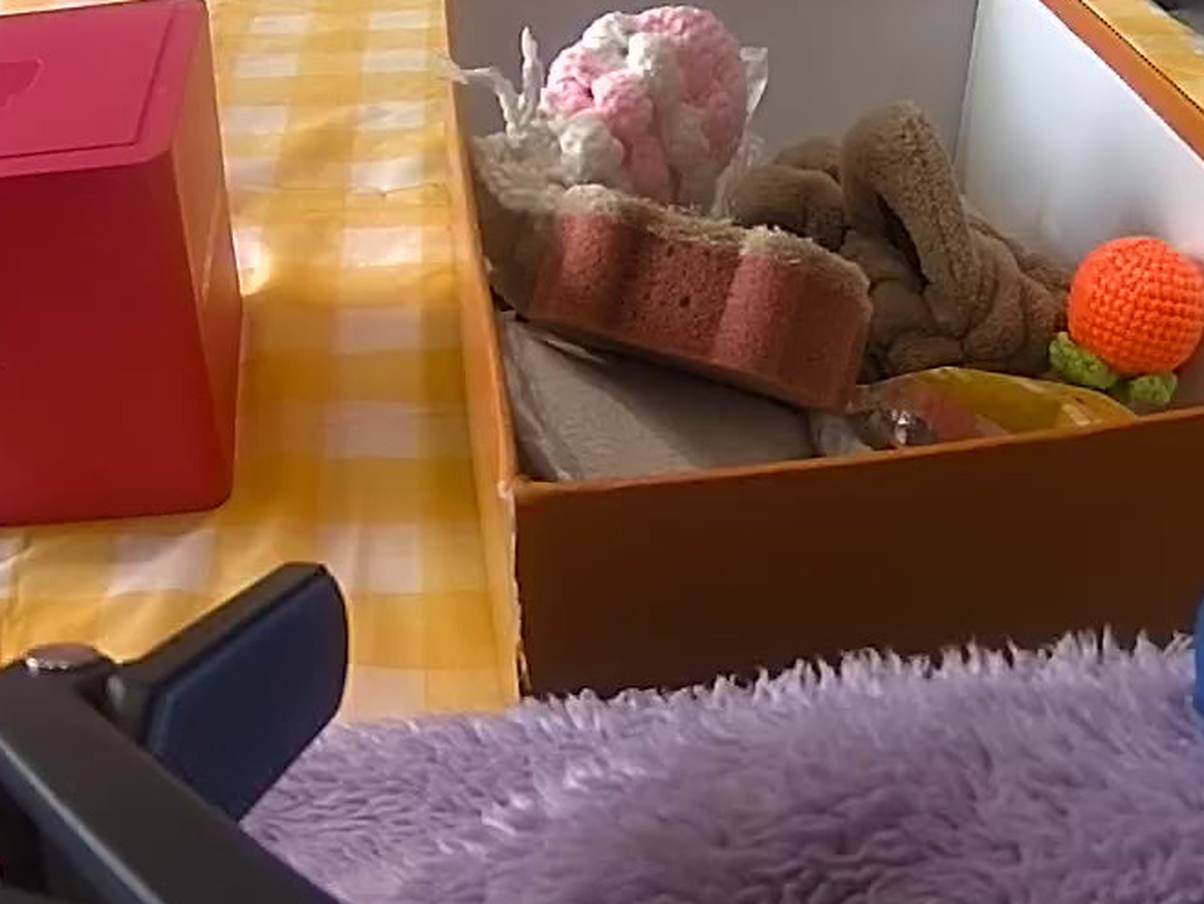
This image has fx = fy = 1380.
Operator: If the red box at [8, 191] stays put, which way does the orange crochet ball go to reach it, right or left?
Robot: left
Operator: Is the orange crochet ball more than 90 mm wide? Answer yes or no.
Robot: no
